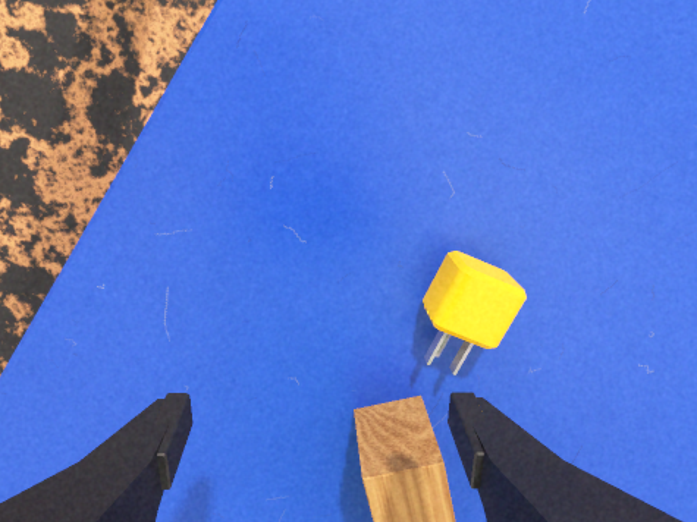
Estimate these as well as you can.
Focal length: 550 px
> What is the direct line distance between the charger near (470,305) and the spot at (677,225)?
That's roughly 0.105 m.
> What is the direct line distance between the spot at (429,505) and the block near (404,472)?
That's roughly 0.020 m.
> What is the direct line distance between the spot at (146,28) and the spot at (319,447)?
That's roughly 0.783 m.
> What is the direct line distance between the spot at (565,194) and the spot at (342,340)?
That's roughly 0.119 m.
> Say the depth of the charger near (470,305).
Somewhere near 0.225 m.
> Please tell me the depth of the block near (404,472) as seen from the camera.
About 0.224 m.
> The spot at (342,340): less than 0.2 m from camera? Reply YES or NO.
NO
